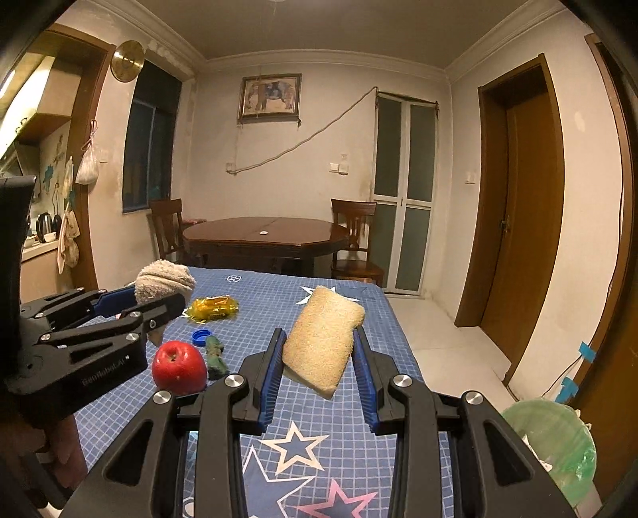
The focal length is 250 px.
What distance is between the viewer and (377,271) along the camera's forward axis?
1.903 metres

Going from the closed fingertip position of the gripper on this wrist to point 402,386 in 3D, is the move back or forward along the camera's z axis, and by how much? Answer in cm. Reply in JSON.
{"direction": "back", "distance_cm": 5.4}

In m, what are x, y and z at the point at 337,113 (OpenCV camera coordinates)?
(0.160, -1.459, 1.908)

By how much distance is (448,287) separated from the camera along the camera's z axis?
6.757 ft

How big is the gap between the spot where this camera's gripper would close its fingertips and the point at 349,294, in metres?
0.485

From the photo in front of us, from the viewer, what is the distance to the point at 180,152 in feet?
6.467

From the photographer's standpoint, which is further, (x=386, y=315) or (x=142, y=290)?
(x=386, y=315)

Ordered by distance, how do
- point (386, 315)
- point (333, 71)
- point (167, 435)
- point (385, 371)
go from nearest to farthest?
point (167, 435) → point (385, 371) → point (386, 315) → point (333, 71)

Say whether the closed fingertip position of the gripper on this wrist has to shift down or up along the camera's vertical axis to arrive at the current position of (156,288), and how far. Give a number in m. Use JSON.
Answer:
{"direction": "up", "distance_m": 0.024}

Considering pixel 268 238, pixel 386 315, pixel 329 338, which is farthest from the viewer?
pixel 268 238

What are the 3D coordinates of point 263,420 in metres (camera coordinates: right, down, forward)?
(-0.020, 0.052, 0.073)

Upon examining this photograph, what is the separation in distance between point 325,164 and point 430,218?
112.8cm

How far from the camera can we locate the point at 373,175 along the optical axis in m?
2.080

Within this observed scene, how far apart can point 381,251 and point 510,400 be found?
5.785 feet

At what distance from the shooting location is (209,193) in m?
2.178

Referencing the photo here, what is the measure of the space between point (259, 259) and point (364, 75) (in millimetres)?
2031

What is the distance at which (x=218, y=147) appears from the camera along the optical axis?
2.040 metres

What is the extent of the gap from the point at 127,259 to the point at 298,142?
1.753 metres

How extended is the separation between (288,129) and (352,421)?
2301 mm

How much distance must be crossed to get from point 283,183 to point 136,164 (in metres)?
1.330

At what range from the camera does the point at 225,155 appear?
2.065 meters

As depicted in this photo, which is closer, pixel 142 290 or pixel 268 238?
pixel 142 290

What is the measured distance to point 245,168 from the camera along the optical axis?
2.098m

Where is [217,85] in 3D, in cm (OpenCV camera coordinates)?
(-105.6, -192.6, 181.4)

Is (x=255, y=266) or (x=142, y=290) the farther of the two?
(x=255, y=266)

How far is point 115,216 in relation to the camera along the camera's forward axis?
1.230 m

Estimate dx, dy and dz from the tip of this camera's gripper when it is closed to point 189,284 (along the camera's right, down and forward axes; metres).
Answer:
(-0.108, -0.026, 0.052)
